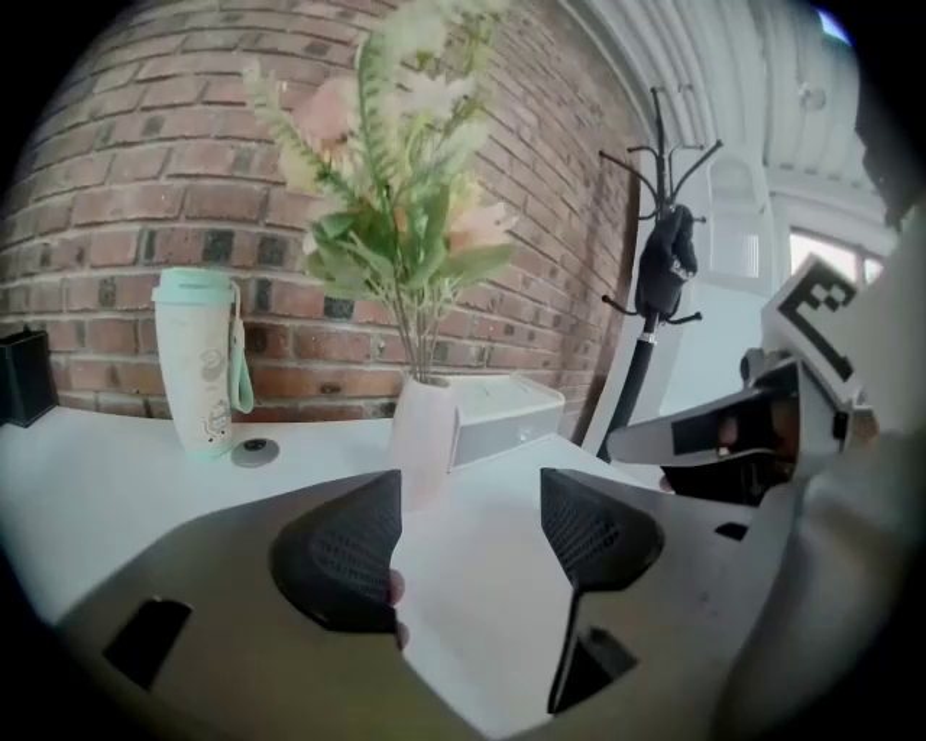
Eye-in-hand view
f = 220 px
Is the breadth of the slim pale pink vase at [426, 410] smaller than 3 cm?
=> No.
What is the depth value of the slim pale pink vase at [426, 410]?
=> 6.4 in.
